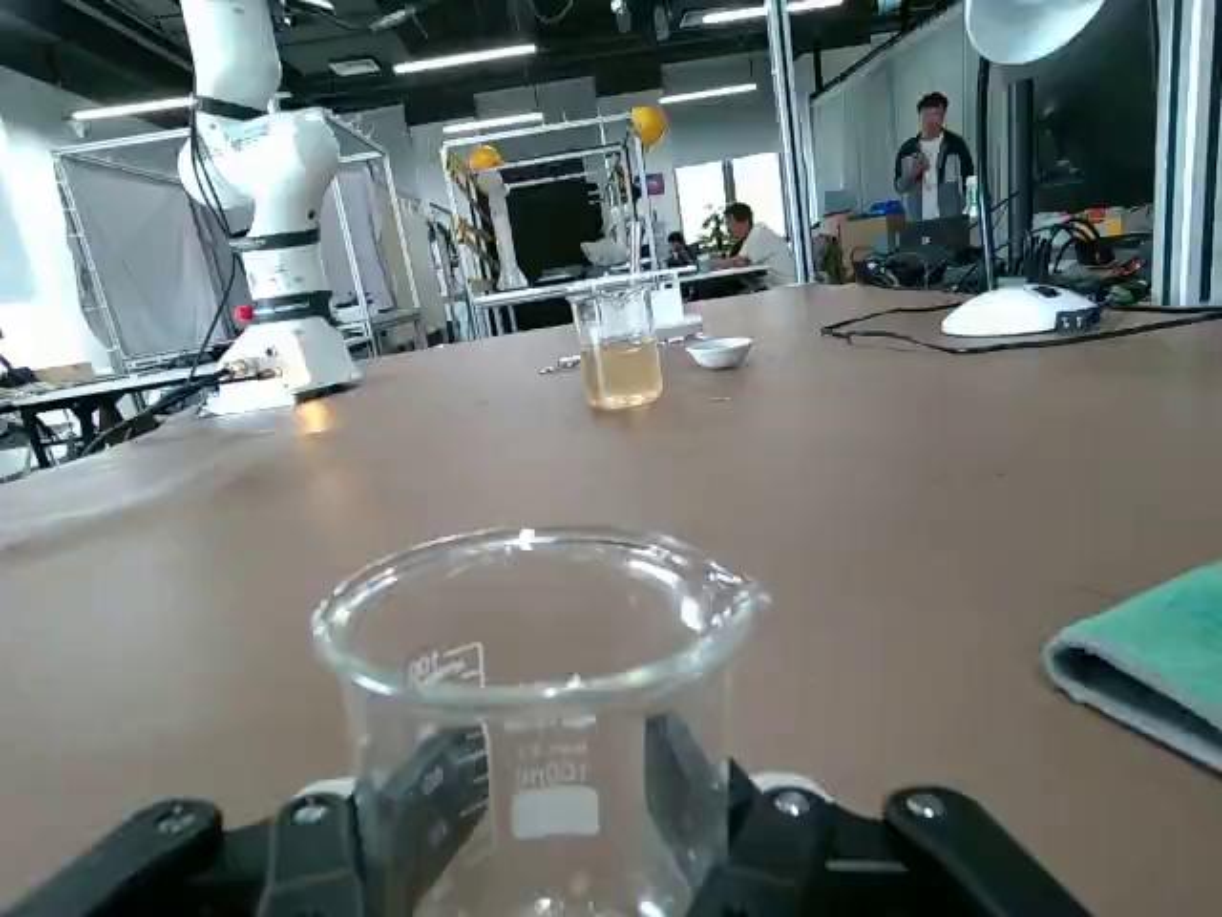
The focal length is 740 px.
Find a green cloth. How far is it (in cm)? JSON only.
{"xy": [1142, 660], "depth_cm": 17.5}
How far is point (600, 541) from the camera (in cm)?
13.7
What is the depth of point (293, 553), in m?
0.398
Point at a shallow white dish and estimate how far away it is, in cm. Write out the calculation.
Location: (718, 352)
Opposite edges: (692, 355), (747, 351)
Apparent size = sqrt((747 - 692)^2 + (355 - 351)^2) = 55 px
True size ≈ 5.6 cm
Depth = focal length * true size / apparent size = 740 * 5.6 / 55 = 75.3 cm
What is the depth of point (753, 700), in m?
0.206
